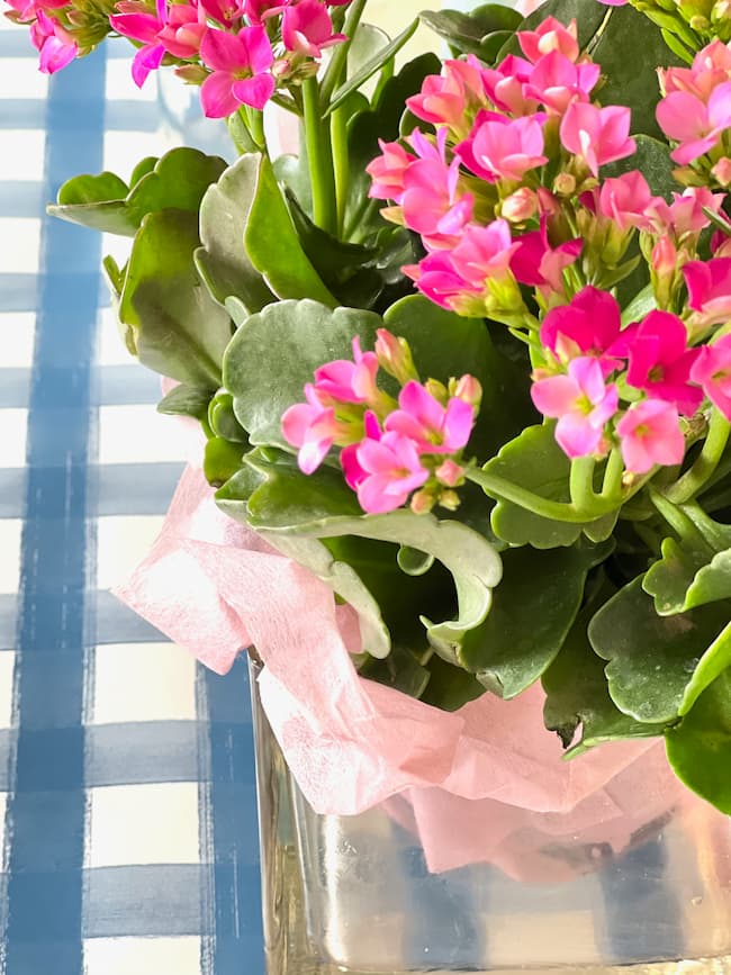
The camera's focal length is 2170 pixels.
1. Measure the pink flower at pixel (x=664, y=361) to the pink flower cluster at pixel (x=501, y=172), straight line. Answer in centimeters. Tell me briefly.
4.4 cm
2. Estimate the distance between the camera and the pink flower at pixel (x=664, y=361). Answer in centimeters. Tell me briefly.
Roughly 37.8 cm.
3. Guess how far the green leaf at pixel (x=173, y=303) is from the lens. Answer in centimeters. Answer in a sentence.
The green leaf at pixel (x=173, y=303) sits about 49.3 cm away.
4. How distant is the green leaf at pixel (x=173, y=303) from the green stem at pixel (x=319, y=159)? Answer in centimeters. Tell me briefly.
approx 4.8 cm
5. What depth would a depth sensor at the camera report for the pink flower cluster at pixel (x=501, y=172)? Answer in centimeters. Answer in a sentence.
It's about 38.4 cm away.
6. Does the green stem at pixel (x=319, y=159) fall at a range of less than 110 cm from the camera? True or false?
true
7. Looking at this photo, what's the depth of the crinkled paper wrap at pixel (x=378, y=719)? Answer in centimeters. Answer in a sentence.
The depth is 48.6 cm.
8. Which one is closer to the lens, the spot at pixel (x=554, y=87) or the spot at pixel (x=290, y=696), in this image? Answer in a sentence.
The spot at pixel (x=554, y=87) is nearer.
